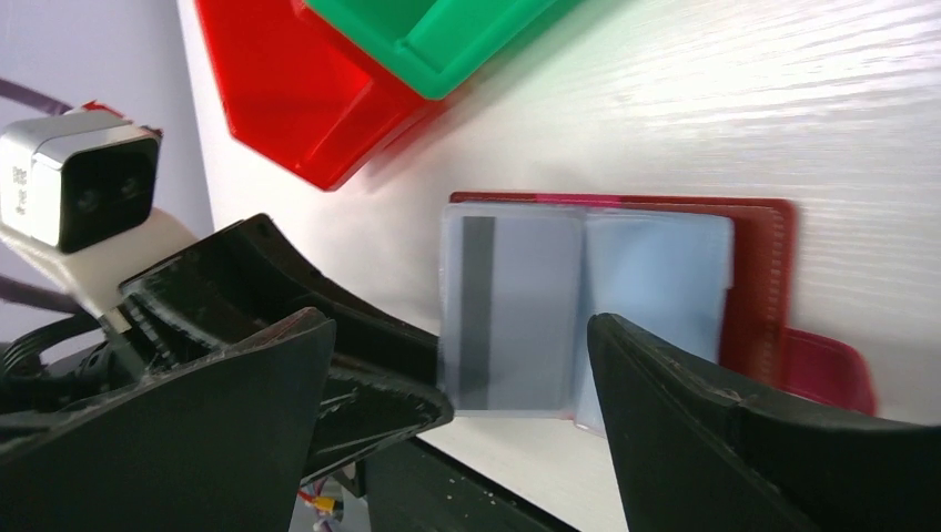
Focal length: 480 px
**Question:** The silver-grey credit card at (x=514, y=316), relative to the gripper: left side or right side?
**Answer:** right

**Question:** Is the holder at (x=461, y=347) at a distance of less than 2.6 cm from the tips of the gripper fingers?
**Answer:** no

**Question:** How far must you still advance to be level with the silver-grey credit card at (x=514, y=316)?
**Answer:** 1.1 in

